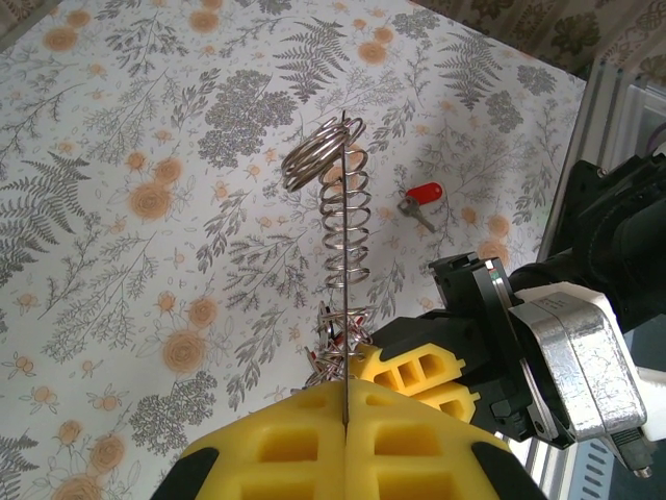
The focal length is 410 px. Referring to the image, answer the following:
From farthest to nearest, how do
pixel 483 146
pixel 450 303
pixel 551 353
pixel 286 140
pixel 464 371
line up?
pixel 483 146 → pixel 286 140 → pixel 450 303 → pixel 464 371 → pixel 551 353

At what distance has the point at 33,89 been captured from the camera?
1.594ft

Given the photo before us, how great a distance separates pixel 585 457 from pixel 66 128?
0.679 m

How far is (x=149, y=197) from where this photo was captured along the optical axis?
1.493ft

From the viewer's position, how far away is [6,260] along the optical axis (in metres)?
0.410

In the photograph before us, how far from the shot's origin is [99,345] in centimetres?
39.3

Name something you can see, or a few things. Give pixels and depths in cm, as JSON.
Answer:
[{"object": "red key", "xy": [421, 198], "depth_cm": 49.3}, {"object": "table", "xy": [125, 156], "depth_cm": 46.9}]

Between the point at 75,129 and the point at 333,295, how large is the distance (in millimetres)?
361

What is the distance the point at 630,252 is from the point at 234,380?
0.340 m

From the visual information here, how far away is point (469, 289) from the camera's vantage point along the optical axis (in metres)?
0.195

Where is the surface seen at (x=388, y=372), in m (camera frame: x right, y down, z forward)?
(0.024, 0.056, 0.187)

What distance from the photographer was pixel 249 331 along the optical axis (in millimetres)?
416

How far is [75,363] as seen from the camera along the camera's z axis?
384 mm

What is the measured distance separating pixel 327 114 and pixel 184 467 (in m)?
0.513

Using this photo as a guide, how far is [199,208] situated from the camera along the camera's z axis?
1.501ft

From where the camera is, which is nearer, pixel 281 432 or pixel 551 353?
pixel 281 432

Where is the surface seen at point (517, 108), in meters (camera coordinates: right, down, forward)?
(0.259, -0.202, 0.575)

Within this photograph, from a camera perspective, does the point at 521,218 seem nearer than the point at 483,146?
Yes
